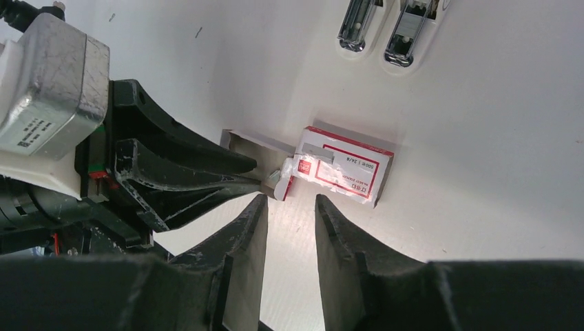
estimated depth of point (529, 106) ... 0.17 m
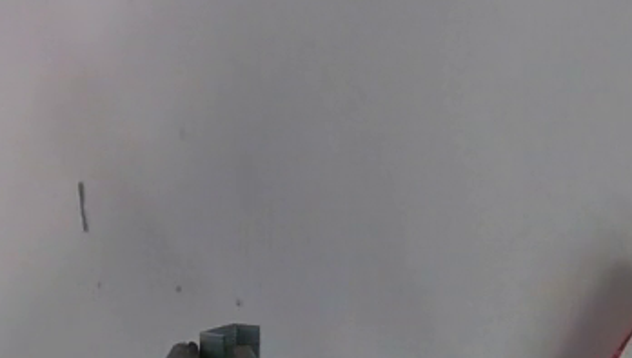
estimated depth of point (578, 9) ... 0.14 m
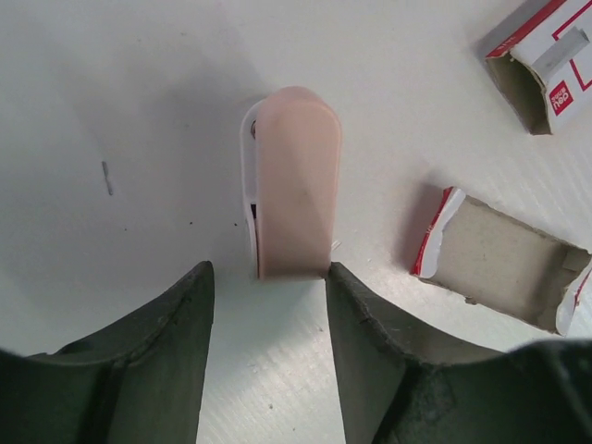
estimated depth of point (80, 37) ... 0.14 m
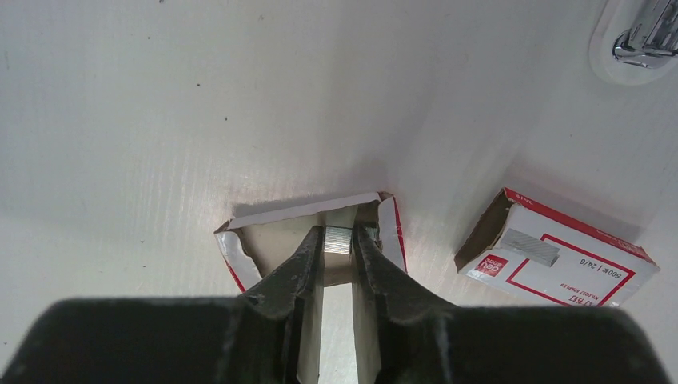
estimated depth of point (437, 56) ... 0.13 m
